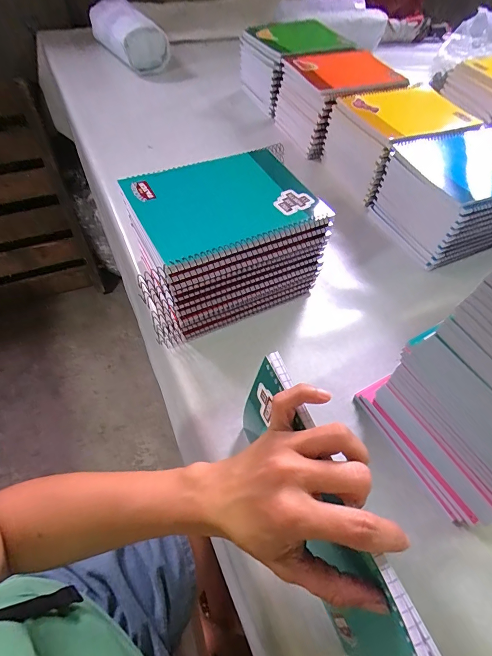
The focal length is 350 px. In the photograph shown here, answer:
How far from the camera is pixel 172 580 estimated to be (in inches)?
16.53

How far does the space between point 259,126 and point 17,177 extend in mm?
913

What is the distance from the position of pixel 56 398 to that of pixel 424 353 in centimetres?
122.6

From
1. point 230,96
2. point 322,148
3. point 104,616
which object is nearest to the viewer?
point 104,616

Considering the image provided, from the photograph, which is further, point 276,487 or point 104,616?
point 104,616

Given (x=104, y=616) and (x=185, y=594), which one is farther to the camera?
(x=185, y=594)

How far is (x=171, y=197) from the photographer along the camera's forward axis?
17.83 inches

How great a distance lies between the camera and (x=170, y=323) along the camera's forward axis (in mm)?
395

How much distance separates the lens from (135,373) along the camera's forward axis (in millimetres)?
1259

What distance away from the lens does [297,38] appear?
77.8 centimetres

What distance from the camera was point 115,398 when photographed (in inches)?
48.01

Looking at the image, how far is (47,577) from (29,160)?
125.4cm

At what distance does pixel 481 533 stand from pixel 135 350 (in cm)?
117.2

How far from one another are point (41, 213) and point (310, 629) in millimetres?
1373

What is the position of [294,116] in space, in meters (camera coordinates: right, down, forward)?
(0.104, -0.455, 0.753)

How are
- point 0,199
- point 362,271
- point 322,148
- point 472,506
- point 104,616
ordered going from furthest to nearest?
point 0,199, point 322,148, point 362,271, point 104,616, point 472,506

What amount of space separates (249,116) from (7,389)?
1.15 meters

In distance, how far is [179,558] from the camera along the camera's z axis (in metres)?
0.44

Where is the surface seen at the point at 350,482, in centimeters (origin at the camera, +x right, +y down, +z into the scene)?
(6.0, 8.8, 20.0)

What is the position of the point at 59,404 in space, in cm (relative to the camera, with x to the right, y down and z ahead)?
(-63.5, 26.1, 119.0)

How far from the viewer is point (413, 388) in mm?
328

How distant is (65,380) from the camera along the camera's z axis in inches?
48.41

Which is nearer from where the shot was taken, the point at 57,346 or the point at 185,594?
the point at 185,594
